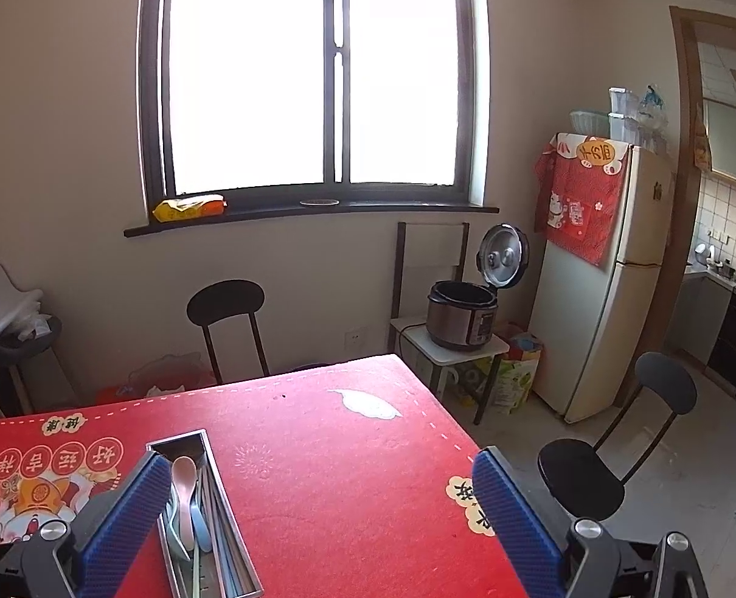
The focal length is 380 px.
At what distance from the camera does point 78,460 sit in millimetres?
437

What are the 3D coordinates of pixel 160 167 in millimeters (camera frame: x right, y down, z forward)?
(-724, -501, 1148)

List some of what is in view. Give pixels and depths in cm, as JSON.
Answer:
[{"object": "long steel utensil tray", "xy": [249, 594], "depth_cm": 27.9}, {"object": "blue spoon", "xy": [200, 521], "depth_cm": 37.2}, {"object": "rice cooker", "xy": [465, 308], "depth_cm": 135.4}, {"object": "red printed tablecloth", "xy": [352, 518], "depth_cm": 42.9}, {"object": "pink spoon", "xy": [183, 472], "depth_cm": 43.9}]

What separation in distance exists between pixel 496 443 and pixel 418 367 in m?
0.535

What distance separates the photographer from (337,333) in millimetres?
1606

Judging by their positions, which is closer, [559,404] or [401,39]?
[401,39]

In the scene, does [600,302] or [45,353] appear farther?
[600,302]

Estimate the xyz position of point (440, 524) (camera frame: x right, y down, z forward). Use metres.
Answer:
(0.106, 0.292, 0.425)

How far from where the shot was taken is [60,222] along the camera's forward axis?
0.961 m

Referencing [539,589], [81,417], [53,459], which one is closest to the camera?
[539,589]

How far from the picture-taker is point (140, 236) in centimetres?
111.3

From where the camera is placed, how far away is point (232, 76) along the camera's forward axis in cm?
115.9

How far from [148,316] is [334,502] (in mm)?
1101

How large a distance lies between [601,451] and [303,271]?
1.662m

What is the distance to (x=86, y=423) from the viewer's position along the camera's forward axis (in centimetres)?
51.9

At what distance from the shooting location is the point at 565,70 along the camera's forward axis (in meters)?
1.559

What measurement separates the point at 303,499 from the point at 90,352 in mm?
1188

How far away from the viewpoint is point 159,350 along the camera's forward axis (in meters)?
1.268
